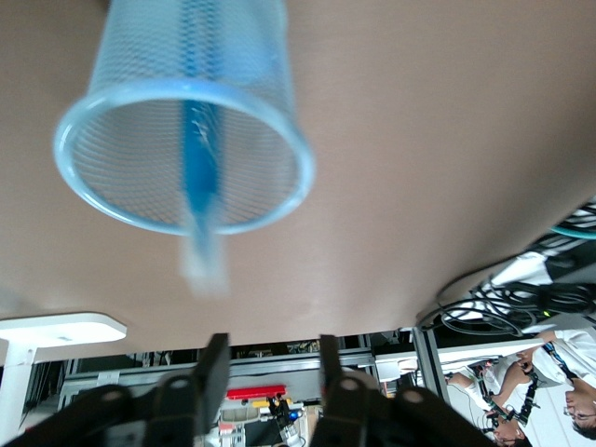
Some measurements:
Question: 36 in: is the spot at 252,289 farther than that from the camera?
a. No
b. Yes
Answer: a

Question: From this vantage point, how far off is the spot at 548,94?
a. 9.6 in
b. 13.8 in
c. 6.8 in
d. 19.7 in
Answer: a

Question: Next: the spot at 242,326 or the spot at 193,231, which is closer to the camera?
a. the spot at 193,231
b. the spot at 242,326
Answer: a

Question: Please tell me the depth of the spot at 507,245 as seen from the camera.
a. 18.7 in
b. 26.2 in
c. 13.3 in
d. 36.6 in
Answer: a

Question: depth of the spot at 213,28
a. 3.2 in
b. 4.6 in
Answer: b

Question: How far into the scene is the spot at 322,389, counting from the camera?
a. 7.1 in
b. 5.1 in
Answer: b

